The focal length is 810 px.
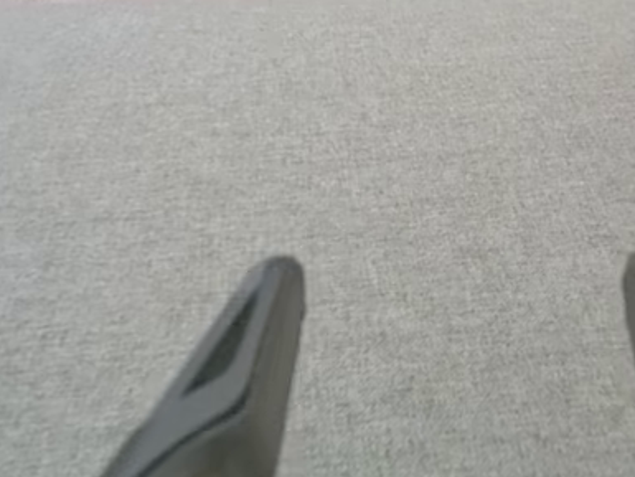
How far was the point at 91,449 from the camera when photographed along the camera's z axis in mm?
166

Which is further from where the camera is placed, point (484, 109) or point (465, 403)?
point (484, 109)

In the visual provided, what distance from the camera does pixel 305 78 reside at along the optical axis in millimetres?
281

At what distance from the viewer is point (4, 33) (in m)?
0.34

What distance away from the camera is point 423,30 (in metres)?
0.31

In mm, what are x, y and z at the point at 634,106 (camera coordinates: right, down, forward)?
(101, -42, 246)

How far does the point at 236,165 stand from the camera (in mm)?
237

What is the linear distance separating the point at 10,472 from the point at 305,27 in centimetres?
21.5

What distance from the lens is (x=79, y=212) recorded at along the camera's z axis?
227 mm

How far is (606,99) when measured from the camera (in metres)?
0.25

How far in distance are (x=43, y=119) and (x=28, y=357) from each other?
109 millimetres

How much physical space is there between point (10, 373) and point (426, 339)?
88 millimetres

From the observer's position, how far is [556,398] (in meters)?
0.16

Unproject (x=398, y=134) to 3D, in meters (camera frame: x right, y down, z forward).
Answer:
(0.025, -0.031, 0.243)

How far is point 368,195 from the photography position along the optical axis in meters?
0.22

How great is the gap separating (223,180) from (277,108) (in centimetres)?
4.3

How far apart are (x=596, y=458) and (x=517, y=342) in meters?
0.03

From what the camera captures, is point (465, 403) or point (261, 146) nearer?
point (465, 403)

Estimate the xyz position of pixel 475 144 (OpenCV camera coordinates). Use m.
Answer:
(0.047, -0.028, 0.236)

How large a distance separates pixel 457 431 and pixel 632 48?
0.605ft
